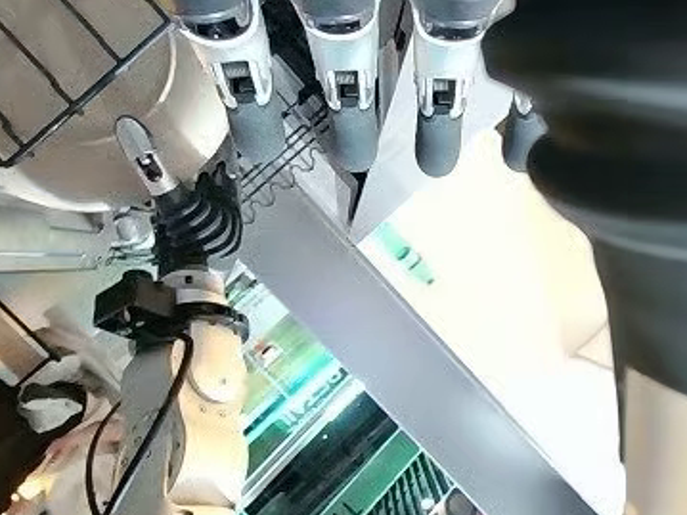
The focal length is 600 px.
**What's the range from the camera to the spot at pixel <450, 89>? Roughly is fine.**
15 cm.

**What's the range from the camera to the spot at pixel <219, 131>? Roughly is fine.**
38 cm.

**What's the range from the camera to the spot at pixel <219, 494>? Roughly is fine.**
32 cm.

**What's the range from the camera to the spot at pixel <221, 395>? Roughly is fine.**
35 cm.

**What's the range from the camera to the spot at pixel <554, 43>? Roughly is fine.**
6 cm.

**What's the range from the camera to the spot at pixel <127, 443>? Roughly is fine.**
34 cm.

